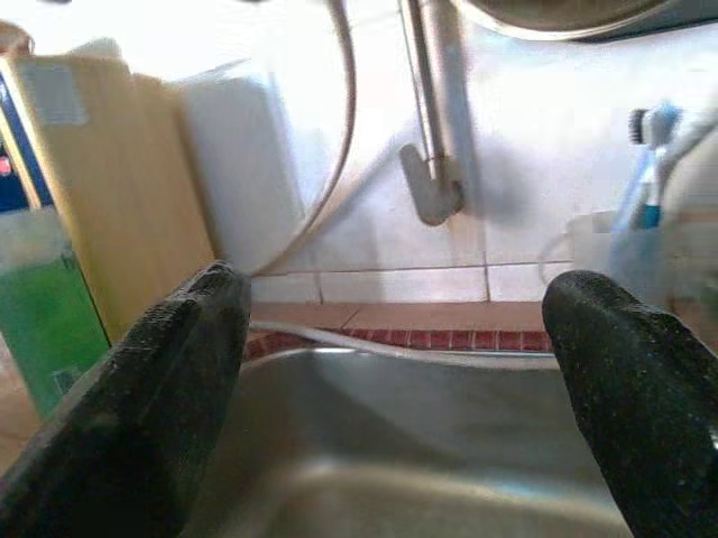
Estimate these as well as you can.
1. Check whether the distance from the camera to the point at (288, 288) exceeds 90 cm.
No
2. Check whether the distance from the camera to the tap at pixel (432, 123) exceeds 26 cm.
Yes
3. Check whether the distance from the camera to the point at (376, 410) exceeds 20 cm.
Yes
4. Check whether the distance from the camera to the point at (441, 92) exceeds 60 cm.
No
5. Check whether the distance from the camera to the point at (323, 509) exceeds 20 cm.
Yes
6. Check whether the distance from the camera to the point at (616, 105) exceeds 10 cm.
Yes
